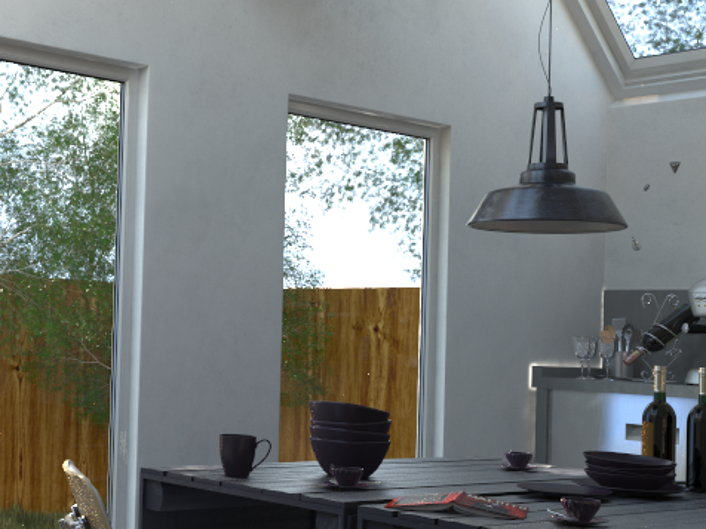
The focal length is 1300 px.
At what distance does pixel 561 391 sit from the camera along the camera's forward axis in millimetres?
6134

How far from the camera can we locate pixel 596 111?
21.8 feet

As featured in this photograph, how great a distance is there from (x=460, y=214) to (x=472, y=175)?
0.19m

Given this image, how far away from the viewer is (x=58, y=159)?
4.41 m

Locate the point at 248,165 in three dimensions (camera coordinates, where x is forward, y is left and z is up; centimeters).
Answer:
(495, 39, 38)

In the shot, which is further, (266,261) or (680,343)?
(680,343)

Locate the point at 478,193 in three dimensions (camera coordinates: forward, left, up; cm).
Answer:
(596, -53, 31)

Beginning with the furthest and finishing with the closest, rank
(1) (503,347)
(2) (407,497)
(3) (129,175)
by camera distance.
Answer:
(1) (503,347), (3) (129,175), (2) (407,497)

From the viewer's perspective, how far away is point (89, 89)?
4515 millimetres

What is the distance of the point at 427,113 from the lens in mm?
5722

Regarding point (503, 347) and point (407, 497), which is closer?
point (407, 497)

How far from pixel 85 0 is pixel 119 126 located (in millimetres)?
470

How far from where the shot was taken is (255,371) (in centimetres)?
495

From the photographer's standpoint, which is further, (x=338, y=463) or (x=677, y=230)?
(x=677, y=230)

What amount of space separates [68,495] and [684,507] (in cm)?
203

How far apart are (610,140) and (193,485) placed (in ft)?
12.6

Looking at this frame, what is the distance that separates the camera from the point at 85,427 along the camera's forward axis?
14.6ft

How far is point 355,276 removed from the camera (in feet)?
18.0

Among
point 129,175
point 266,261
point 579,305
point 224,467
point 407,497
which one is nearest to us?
point 407,497

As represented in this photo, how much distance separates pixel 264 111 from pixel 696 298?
2081mm

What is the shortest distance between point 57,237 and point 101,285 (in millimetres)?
251

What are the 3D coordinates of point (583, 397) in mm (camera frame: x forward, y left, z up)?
(6056, -984, -594)

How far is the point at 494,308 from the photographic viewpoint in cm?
603
